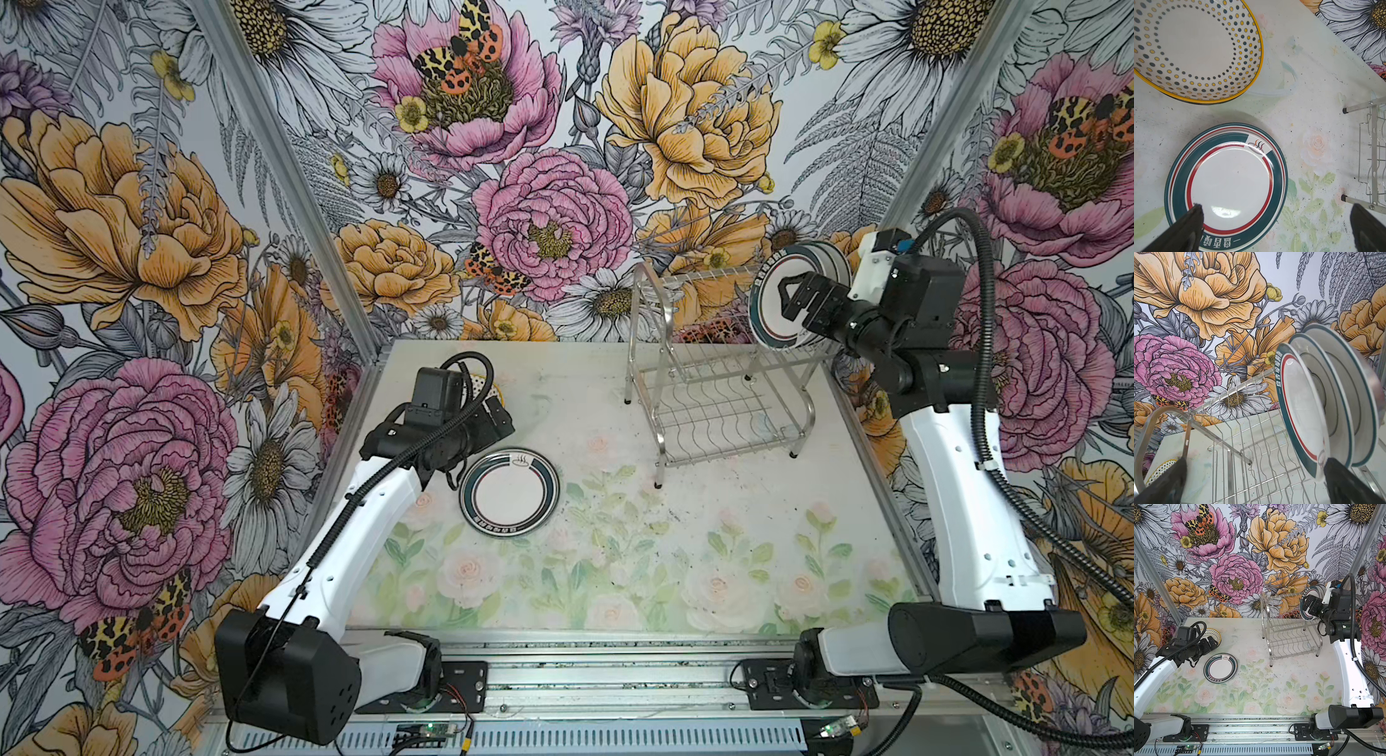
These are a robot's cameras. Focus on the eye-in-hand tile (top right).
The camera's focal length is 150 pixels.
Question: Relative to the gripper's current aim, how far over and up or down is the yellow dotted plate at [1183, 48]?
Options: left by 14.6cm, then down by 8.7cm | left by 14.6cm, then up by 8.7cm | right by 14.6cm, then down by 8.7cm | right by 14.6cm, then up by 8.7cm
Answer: left by 14.6cm, then up by 8.7cm

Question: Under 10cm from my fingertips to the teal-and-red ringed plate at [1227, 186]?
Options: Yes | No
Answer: No

